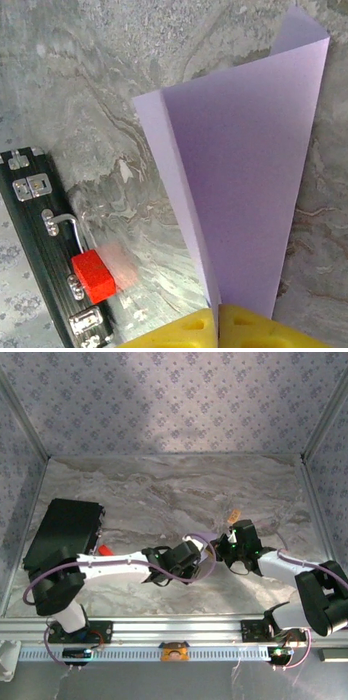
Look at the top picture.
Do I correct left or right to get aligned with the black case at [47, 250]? Left
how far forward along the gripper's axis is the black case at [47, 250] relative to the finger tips Around 28.8 centimetres
